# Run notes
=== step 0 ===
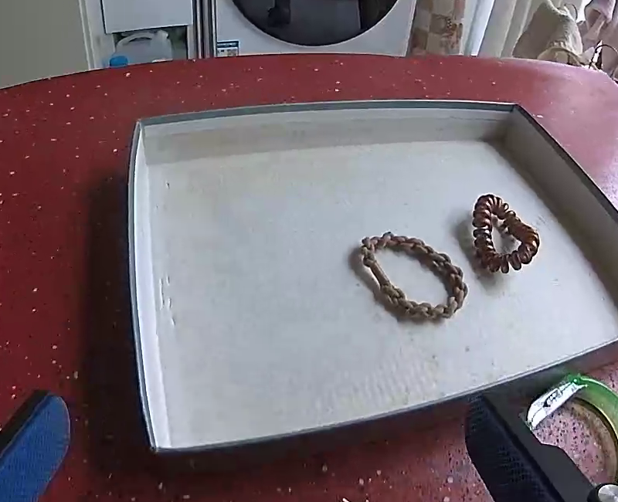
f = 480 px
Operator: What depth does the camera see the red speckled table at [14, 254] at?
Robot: around 24.1 centimeters
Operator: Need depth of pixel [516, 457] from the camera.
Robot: around 8.4 centimeters
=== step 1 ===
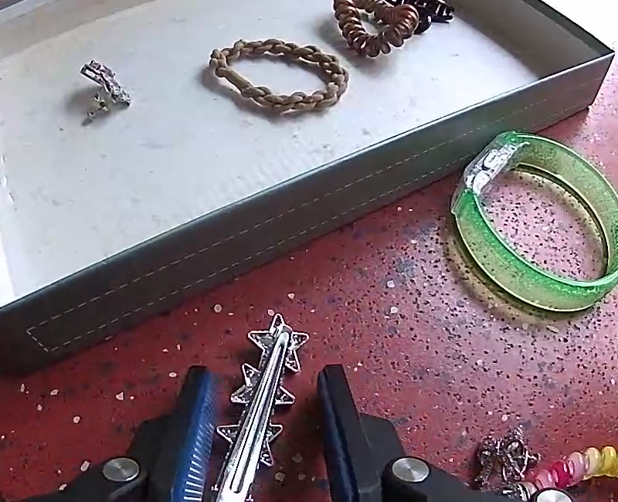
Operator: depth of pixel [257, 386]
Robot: around 12.3 centimeters
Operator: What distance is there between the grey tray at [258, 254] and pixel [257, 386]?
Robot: around 4.0 centimeters
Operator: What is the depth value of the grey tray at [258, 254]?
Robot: around 14.3 centimeters
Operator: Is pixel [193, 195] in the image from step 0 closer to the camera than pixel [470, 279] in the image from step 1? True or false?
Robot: false
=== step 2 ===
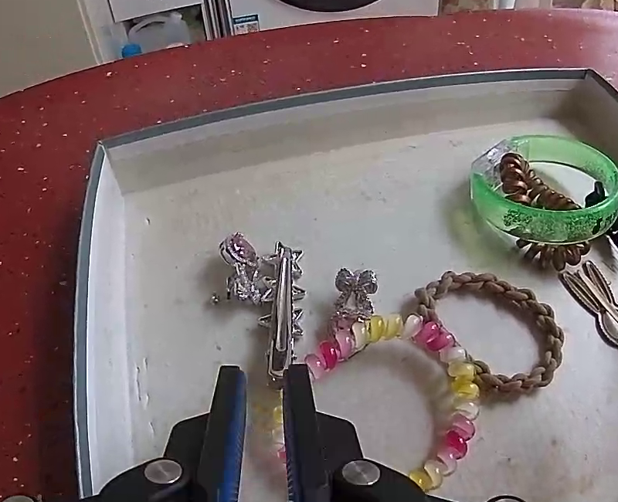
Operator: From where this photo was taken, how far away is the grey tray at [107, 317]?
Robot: around 17.4 centimeters
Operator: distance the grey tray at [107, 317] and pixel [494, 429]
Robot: around 15.1 centimeters
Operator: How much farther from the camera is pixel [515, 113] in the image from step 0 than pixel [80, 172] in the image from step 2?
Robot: 9.4 centimeters
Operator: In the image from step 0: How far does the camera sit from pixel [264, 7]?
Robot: around 111.7 centimeters
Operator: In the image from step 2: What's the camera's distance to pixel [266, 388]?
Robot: around 16.5 centimeters
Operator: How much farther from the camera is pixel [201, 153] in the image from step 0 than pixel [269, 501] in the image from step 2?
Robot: 16.3 centimeters
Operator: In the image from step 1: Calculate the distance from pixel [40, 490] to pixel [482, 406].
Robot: around 13.0 centimeters
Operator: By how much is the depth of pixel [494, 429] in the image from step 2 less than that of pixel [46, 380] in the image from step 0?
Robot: 4.2 centimeters
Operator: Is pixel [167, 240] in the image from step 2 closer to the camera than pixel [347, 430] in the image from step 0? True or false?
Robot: false
